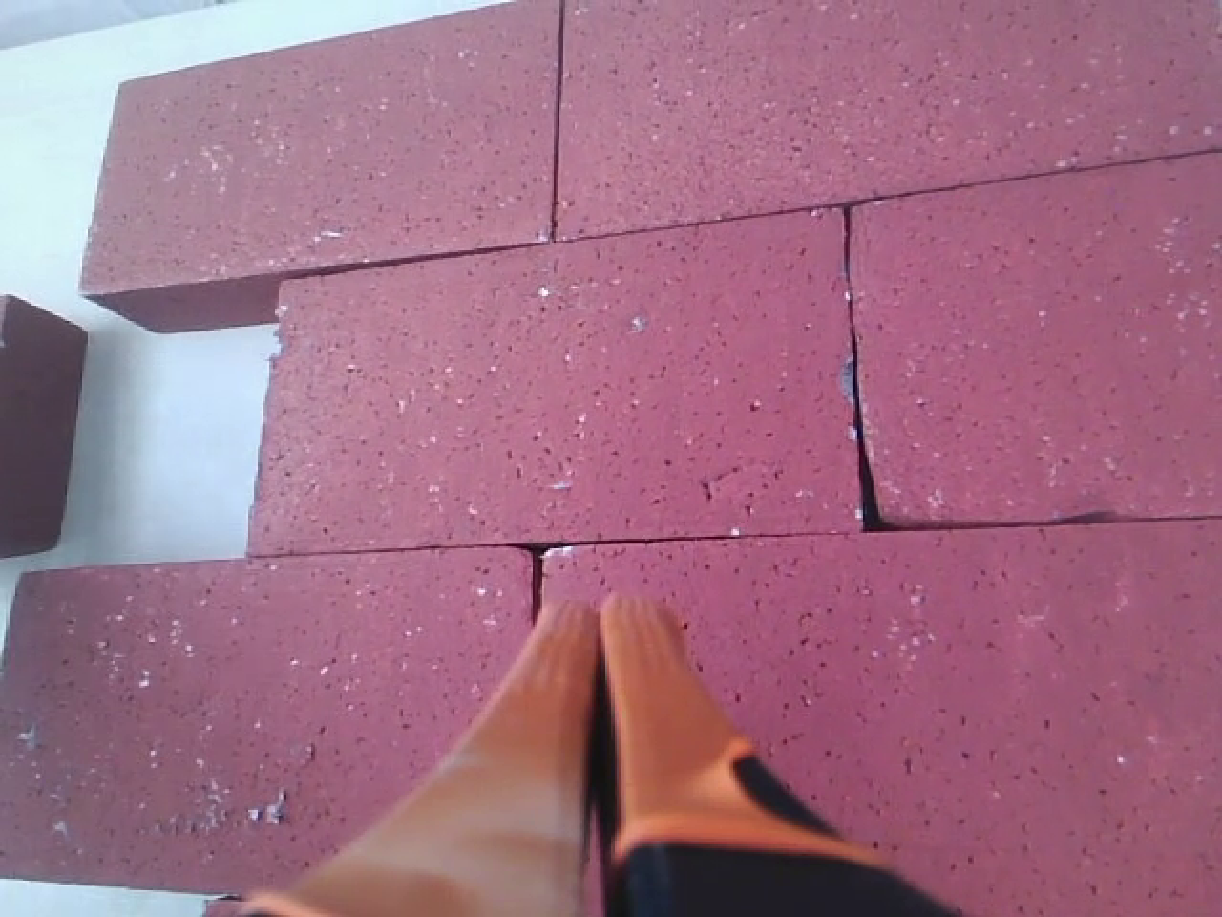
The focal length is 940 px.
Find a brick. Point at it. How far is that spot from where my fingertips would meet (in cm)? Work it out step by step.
Where the fingertips would meet: at (604, 668), depth ≈ 12.0 cm
Brick: at (1041, 329), depth ≈ 30.6 cm
Ahead = object depth - fingertip depth = 30.6 - 12.0 = 18.6 cm
Right of the fingertips ≈ 14.0 cm
Down from the fingertips ≈ -6.1 cm
Total distance = √(ahead² + right² + down²) = √(18.6² + 14.0² + (-6.1)²) = 24.1 cm
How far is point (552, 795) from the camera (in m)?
0.07
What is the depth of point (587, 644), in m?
0.10
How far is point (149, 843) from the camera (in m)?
0.35
